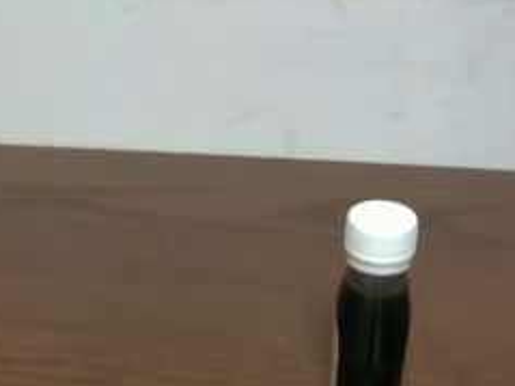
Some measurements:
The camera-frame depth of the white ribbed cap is 28.8 cm.
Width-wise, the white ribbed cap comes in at 2.9 cm.
